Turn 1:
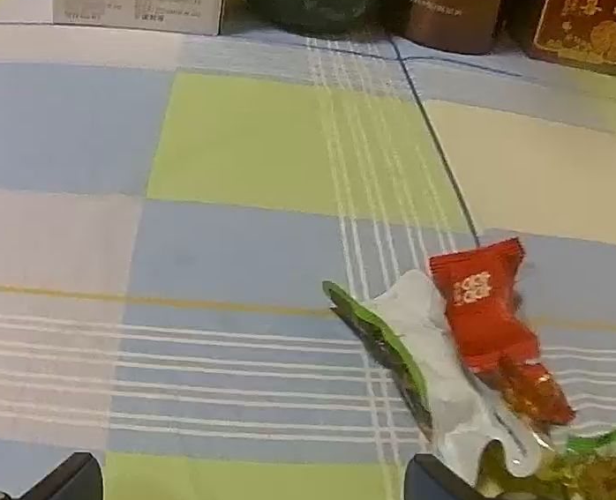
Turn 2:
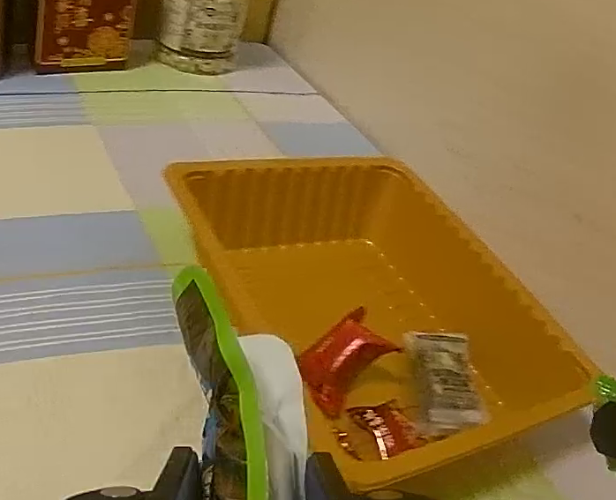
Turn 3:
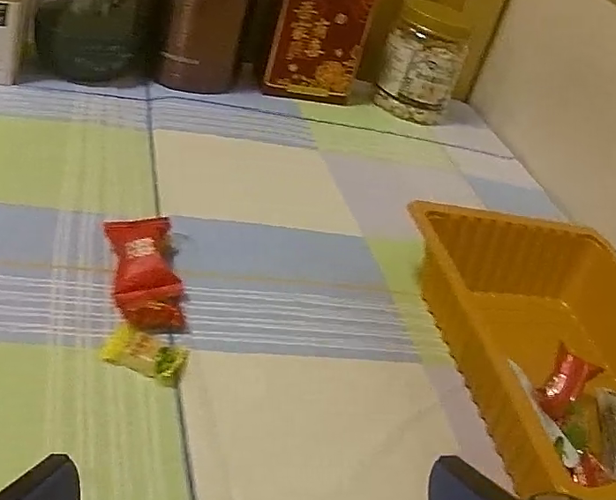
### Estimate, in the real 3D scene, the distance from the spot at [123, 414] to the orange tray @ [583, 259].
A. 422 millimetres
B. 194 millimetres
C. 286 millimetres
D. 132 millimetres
A.

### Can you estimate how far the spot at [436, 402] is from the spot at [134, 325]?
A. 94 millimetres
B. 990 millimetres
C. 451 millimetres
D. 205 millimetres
D.

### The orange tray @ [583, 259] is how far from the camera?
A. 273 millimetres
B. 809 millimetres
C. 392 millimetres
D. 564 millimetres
D.

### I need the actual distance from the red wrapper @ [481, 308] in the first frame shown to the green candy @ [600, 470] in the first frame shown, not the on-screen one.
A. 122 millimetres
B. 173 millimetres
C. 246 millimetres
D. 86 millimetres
D.

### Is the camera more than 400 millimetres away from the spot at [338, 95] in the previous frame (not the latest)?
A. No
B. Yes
B.

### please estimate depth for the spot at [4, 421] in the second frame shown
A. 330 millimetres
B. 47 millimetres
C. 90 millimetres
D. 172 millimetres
A.

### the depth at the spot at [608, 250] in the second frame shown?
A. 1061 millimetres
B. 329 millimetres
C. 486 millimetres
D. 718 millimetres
C.

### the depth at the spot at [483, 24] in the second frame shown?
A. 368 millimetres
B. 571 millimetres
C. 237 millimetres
B.

